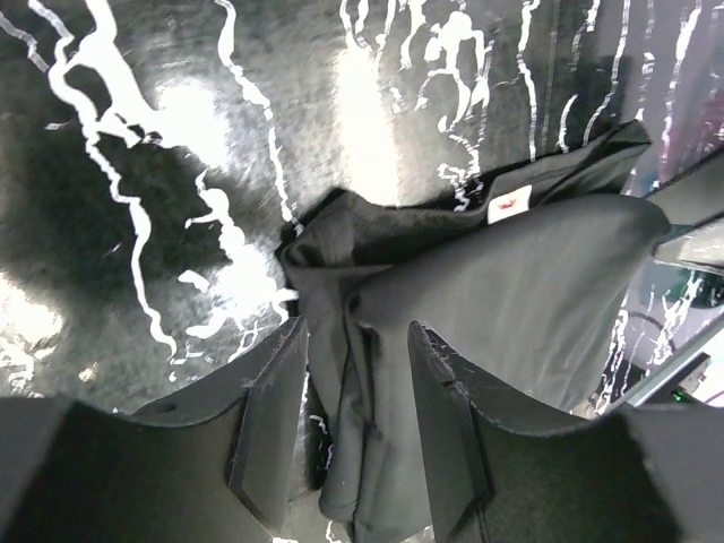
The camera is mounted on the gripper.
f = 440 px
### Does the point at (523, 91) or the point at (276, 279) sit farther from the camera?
Probably the point at (523, 91).

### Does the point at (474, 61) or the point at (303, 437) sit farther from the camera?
Probably the point at (303, 437).

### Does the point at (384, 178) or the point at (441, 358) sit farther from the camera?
Probably the point at (384, 178).

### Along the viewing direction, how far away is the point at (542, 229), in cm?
It's 23.4cm away.

